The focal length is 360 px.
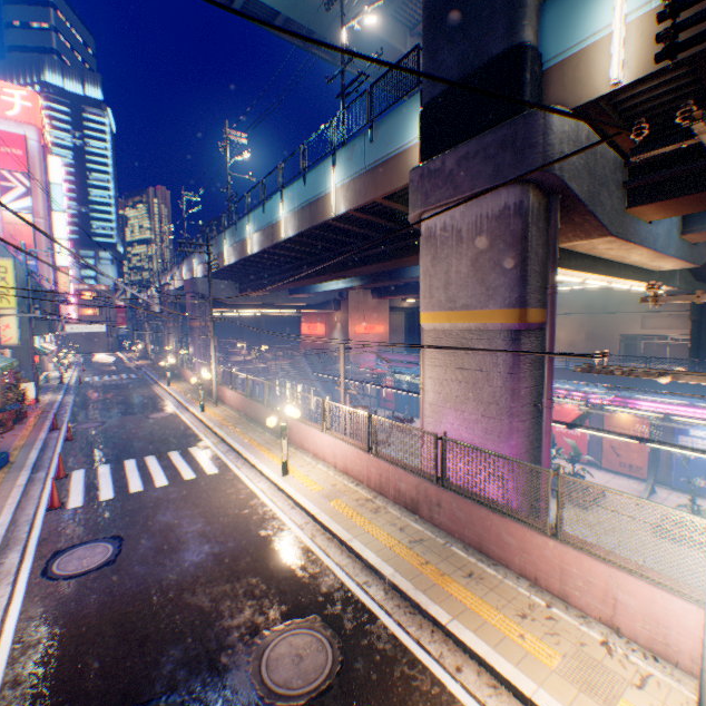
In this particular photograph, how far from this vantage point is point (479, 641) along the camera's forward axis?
17.6ft

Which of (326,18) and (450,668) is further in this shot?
(326,18)

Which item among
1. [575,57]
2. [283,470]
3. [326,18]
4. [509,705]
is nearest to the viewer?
[509,705]

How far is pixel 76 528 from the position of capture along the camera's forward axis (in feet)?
29.1

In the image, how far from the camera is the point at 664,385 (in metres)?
22.8

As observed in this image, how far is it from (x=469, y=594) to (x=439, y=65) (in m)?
12.4

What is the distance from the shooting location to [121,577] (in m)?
7.13

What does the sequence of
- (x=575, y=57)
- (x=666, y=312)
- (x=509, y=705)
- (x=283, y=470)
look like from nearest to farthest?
(x=509, y=705) < (x=575, y=57) < (x=283, y=470) < (x=666, y=312)

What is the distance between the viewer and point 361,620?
6.02 meters

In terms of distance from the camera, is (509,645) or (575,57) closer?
(509,645)

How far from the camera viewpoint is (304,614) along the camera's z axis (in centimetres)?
617

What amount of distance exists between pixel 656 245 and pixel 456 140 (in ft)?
25.6

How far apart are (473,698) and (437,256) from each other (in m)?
8.93

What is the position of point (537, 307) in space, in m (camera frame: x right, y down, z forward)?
(4.32, -1.06, 8.36)

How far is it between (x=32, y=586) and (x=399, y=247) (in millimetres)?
16232

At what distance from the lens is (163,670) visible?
5.18m

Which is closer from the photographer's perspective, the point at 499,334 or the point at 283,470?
the point at 499,334

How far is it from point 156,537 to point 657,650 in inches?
379

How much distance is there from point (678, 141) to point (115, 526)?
1213 centimetres

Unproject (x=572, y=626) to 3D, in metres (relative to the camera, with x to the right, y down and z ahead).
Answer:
(3.47, 4.31, 5.61)

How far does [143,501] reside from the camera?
33.5 ft

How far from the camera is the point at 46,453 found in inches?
555

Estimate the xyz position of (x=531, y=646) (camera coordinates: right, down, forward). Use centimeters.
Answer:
(264, 434, 526)
